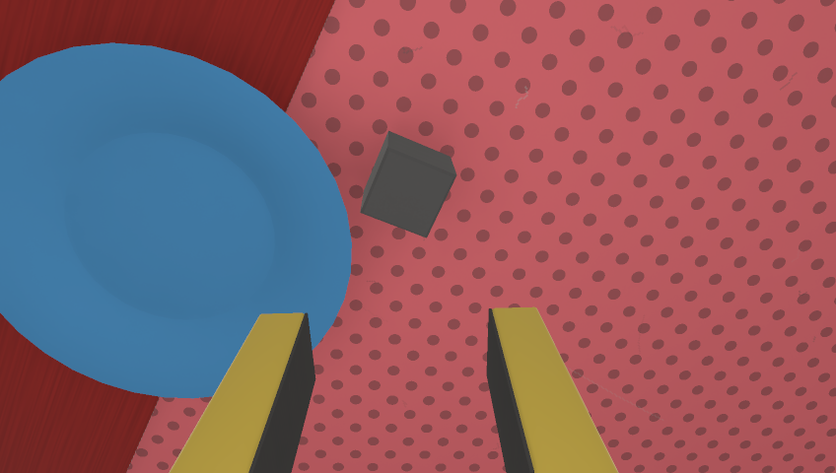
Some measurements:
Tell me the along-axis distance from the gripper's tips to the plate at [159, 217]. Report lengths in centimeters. 10.8cm or so.
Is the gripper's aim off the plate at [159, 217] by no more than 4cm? nope
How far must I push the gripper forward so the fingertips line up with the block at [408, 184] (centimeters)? Around 9.0cm forward.
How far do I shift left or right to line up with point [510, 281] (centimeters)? Approximately 4.7cm to the right.
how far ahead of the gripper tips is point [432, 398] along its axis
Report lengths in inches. Approx. 4.7in.
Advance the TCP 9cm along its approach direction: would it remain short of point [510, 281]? yep
